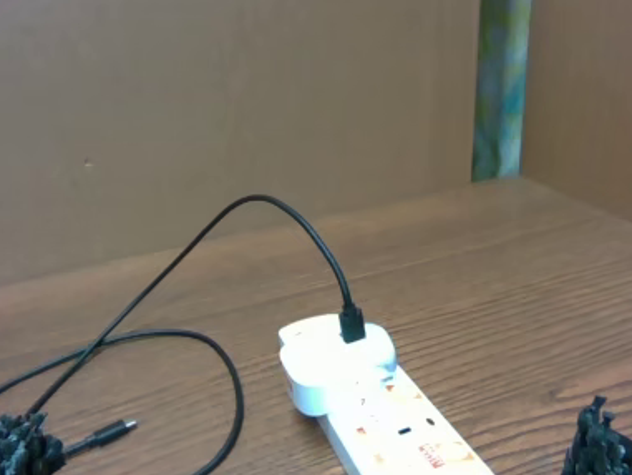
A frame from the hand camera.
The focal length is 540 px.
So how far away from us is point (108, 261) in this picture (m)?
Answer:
0.604 meters
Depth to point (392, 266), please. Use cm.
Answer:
53.6 centimeters
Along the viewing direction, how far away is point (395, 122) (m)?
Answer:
0.660 meters
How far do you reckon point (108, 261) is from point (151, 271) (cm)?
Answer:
6.8 centimeters
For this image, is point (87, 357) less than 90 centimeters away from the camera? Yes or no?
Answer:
yes
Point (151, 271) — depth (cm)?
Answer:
57.2 centimeters
